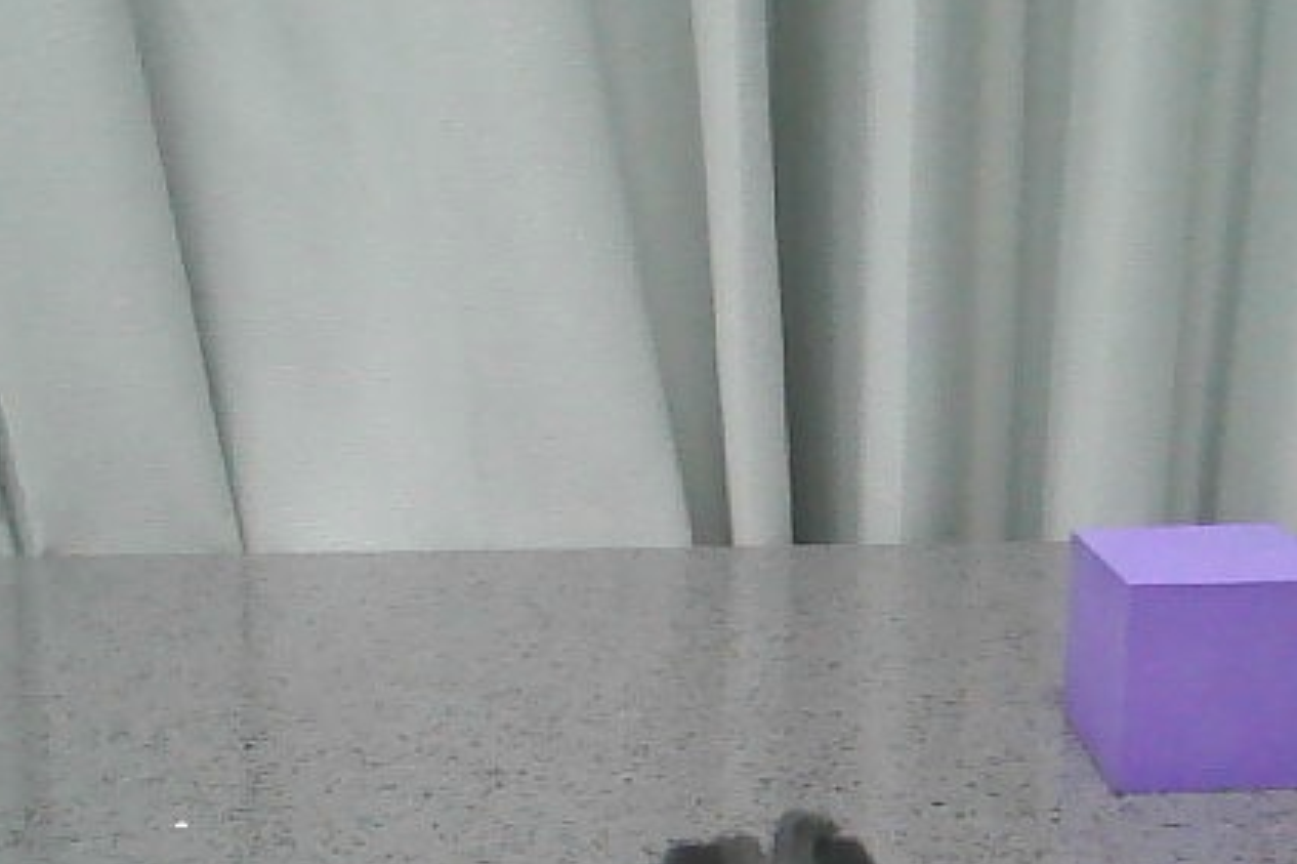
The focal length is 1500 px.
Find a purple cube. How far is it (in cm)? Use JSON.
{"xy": [1212, 628], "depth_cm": 39.9}
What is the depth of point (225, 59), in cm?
61.3
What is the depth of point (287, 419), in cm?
65.7
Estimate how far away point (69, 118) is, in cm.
60.4
